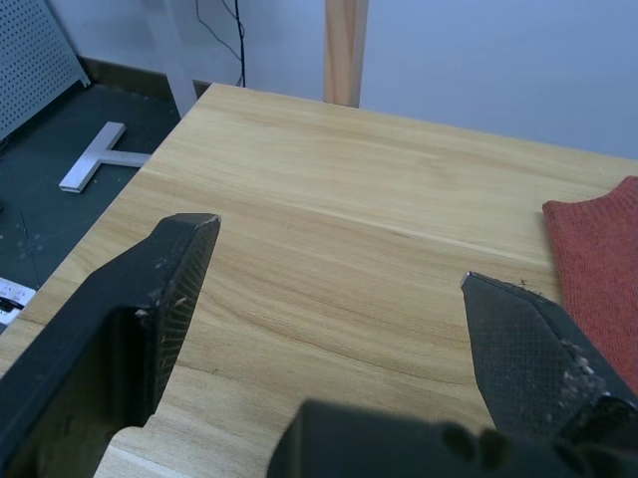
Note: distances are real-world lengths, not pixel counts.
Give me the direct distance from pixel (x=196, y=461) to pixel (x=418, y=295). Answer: Roughly 11 cm.
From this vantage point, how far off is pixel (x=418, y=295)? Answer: Roughly 18 cm.
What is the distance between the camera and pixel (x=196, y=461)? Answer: Roughly 15 cm.
